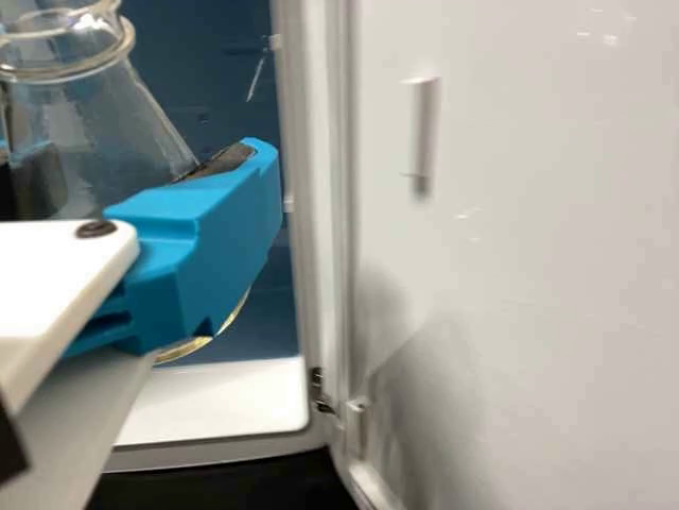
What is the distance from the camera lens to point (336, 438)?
0.299m

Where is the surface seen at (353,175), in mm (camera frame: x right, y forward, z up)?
(9, 218, 38)

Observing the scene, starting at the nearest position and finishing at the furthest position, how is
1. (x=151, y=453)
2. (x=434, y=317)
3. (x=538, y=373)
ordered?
(x=538, y=373)
(x=434, y=317)
(x=151, y=453)

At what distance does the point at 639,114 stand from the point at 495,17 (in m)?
0.051

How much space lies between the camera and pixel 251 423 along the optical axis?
337 mm

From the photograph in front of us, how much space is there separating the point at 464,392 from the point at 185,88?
37.3 cm

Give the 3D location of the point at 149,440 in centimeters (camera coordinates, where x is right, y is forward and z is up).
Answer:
(-13.1, 32.9, -13.0)

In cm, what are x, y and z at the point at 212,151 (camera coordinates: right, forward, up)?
(-11.9, 45.1, 10.2)

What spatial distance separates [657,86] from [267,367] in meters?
0.344

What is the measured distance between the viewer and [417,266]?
191 millimetres

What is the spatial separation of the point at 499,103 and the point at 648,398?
3.50 inches

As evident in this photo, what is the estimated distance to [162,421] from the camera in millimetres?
345

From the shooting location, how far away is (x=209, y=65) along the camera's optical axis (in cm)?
42.2

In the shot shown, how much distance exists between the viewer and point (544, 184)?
13.0cm

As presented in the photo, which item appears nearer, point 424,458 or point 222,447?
point 424,458

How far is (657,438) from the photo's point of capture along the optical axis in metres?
0.117

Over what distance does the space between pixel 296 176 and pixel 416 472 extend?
0.167m

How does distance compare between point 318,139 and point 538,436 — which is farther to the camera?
point 318,139

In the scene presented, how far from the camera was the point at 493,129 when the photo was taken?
0.142 metres

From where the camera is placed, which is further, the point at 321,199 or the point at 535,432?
the point at 321,199

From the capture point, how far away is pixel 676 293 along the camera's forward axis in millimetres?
106

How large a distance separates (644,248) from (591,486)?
0.076 meters

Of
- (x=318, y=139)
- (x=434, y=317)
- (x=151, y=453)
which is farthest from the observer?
(x=151, y=453)
